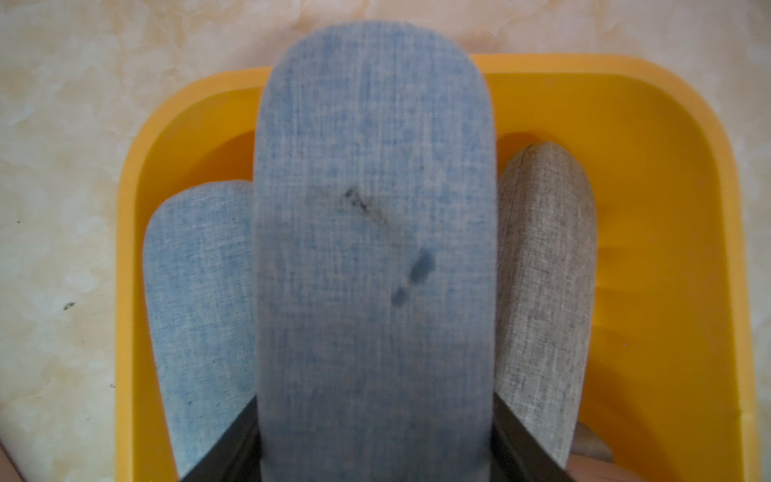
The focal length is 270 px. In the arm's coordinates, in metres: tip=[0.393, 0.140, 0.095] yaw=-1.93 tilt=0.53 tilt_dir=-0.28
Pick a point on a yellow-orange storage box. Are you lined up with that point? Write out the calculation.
Yellow-orange storage box: pixel (667, 209)
Going straight down, the gripper lands at: (384, 325)
Gap right in the picture ≈ 0.130 m
Gap up in the picture ≈ 0.064 m
Picture right, in the arm's axes = (cos(yaw), sin(yaw)) = (cos(-1.93), sin(-1.93)) = (-0.352, -0.936)
Picture up, in the arm's axes = (-sin(yaw), cos(yaw)) = (0.936, -0.352)
Move = gap right × picture right + gap up × picture up = 0.130 × (-0.352, -0.936) + 0.064 × (0.936, -0.352) = (0.014, -0.144) m
Target = tip + move = (0.393, 0.140) + (0.014, -0.144) = (0.407, -0.004) m
Length of the move = √(0.014² + (-0.144)²) = 0.145 m
Lined up (within 0.02 m)? 0.145 ≥ 0.02, so no
